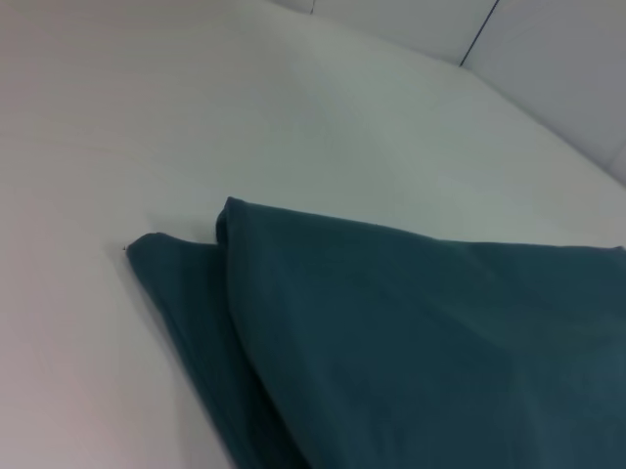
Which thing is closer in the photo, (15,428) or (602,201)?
(15,428)

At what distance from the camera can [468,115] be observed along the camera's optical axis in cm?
89.3

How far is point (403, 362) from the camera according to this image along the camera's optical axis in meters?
0.310

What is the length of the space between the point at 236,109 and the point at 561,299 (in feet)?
1.032

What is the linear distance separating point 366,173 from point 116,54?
0.240 m

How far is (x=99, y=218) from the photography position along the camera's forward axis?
0.320 metres

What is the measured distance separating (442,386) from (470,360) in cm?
4.6

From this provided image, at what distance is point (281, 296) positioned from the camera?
0.292m

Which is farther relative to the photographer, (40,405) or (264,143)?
(264,143)

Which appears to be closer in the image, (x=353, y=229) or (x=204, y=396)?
(x=204, y=396)

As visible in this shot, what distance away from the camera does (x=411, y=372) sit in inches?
12.10

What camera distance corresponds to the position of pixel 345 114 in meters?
0.652

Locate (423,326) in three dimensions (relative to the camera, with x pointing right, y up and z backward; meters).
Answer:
(0.069, -0.052, -0.354)

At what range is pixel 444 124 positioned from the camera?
79.8 cm

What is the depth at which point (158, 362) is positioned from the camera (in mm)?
256

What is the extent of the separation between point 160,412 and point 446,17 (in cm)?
107.4

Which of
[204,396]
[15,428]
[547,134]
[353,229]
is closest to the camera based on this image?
[15,428]

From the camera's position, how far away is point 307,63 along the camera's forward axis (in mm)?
754

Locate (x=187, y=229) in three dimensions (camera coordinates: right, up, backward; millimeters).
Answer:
(-69, 6, -345)

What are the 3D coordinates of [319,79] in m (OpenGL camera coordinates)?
(0.016, 0.193, -0.721)

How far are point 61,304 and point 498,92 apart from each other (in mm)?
1064

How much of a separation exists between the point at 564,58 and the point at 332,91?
1.864 feet

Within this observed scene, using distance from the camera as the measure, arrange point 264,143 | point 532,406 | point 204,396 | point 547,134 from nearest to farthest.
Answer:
1. point 204,396
2. point 532,406
3. point 264,143
4. point 547,134
